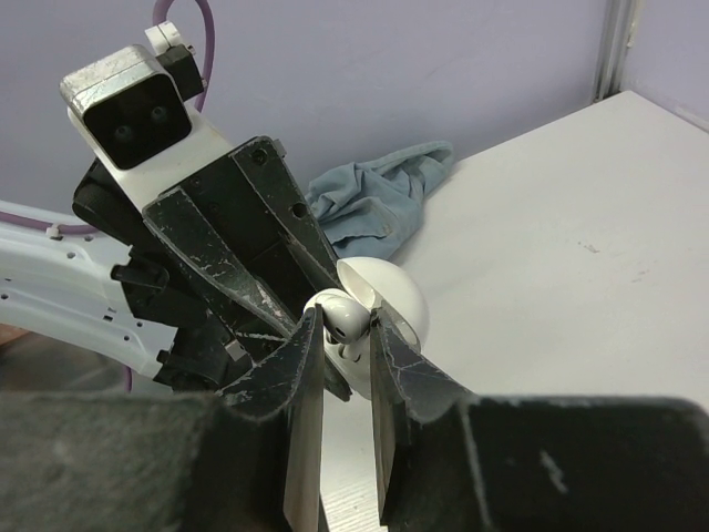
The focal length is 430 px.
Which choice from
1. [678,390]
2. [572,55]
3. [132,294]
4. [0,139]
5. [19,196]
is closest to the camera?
[132,294]

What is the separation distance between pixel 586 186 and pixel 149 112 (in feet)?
2.040

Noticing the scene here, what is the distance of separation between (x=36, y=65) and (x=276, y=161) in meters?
0.506

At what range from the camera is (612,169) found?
2.106 ft

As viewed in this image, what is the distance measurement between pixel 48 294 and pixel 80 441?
0.449 meters

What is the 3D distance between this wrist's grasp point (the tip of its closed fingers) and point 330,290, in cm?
2.0

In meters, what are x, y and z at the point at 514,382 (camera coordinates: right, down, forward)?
(0.181, 0.130, 0.485)

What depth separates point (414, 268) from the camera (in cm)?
62.4

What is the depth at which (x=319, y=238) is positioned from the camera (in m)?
0.199

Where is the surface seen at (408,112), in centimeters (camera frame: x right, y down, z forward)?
(8.9, -25.5, 71.2)

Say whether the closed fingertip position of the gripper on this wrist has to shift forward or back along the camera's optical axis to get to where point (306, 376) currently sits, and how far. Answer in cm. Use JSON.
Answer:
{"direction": "back", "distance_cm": 6.1}

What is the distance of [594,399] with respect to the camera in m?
0.034

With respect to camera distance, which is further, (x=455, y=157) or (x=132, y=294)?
(x=455, y=157)

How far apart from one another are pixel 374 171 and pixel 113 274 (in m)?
0.471

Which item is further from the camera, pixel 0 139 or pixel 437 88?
pixel 437 88

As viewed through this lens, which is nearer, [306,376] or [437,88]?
[306,376]

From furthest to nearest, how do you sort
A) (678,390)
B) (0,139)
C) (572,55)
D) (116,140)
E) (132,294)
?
(572,55) > (0,139) > (678,390) > (132,294) > (116,140)

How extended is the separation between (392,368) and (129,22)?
1.979ft

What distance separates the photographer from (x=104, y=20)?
510 mm

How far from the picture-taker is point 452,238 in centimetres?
64.0

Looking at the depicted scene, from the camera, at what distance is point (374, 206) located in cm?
65.0

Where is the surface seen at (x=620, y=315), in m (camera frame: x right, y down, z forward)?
(0.312, 0.056, 0.501)

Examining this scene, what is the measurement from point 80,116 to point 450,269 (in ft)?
1.642

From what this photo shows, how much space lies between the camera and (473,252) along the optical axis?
61.5 centimetres

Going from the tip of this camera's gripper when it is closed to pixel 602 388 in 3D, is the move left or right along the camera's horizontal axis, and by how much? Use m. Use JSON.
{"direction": "right", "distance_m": 0.266}

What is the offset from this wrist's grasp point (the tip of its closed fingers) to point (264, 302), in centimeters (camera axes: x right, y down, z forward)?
(-3.7, -0.2, 3.5)

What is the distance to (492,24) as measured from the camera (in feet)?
2.130
